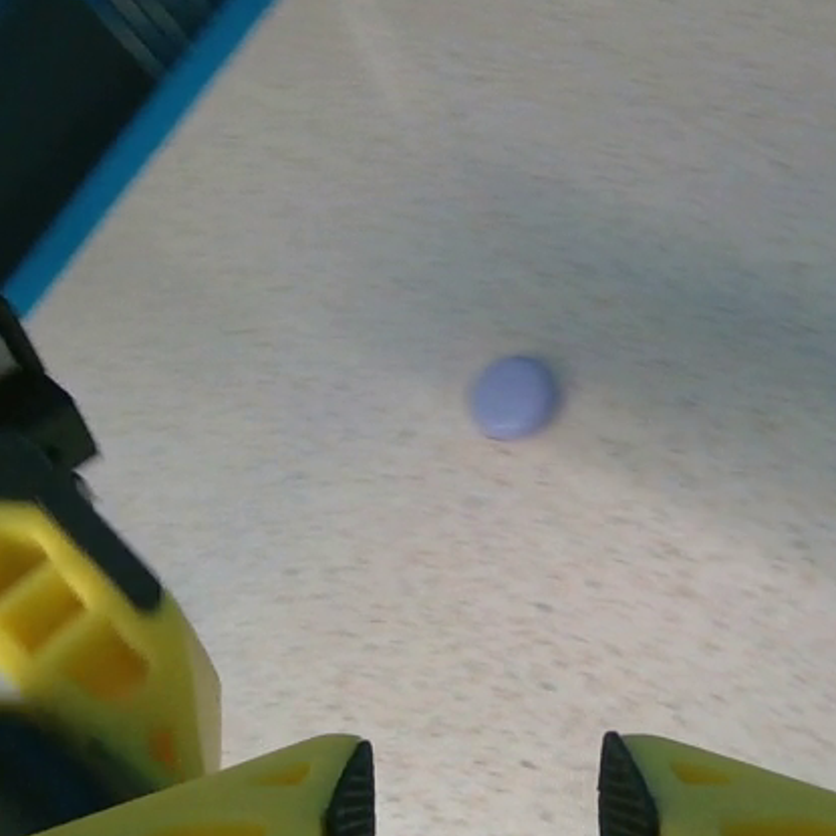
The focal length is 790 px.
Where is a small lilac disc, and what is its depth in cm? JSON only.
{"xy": [514, 391], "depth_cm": 42.4}
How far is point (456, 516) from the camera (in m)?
0.431
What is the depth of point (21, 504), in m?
0.124
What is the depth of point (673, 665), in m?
0.360
